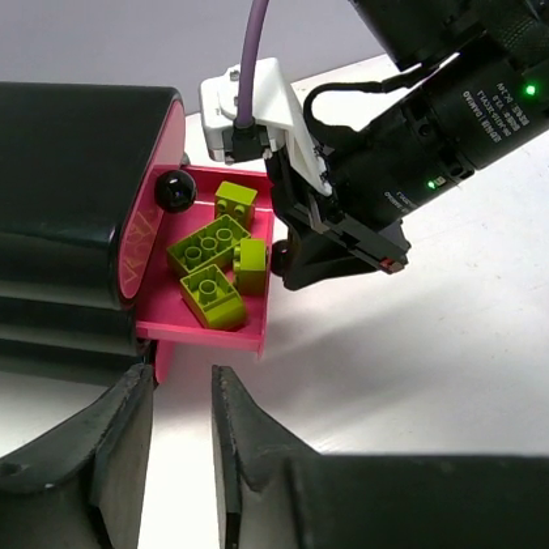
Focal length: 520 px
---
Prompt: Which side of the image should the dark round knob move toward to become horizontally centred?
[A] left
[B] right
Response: B

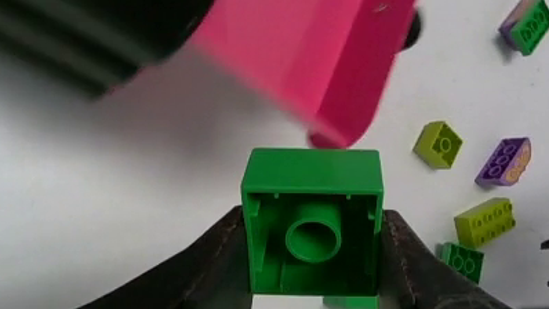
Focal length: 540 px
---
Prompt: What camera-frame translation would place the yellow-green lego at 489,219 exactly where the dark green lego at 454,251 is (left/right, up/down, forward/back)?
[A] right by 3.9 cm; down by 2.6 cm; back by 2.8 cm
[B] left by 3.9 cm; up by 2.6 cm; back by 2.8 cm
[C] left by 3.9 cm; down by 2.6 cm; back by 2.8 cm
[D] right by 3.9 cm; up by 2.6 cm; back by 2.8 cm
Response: C

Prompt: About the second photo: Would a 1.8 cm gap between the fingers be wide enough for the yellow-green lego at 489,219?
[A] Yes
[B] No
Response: B

